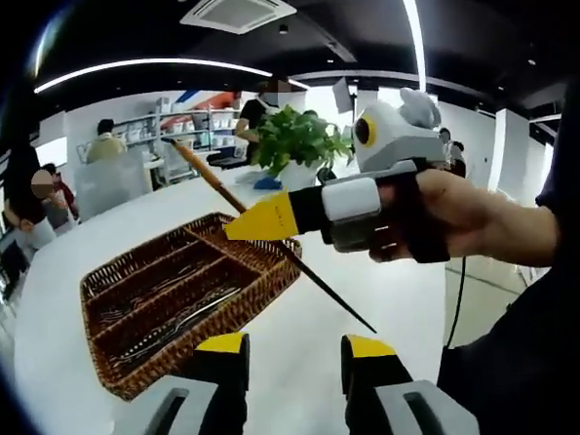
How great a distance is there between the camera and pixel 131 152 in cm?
84.0

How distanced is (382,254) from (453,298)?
1.566 metres

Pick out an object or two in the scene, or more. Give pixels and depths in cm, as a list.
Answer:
- brown wicker basket [184, 295]: 24.7 cm
- long white counter [394, 304]: 26.6 cm
- potted green plant [301, 144]: 63.5 cm

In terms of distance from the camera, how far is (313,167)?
0.721 m

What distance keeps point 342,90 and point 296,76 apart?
10.899ft

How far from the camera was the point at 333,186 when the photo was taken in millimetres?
114

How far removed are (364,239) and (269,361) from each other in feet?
0.576

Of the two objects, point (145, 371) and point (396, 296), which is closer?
point (145, 371)

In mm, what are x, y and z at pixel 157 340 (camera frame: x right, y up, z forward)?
(-175, -155, 190)

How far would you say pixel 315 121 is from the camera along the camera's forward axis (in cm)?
62.8

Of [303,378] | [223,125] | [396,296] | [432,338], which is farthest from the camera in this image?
[223,125]

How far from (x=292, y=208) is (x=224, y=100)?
5526mm

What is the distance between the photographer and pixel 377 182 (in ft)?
0.379

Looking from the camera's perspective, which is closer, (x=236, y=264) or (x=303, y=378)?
(x=303, y=378)

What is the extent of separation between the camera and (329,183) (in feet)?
0.389

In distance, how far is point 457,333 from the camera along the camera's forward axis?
80.2 cm

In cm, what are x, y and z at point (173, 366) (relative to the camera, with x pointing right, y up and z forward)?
(-12.6, -15.2, 14.7)

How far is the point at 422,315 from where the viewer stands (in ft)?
0.780
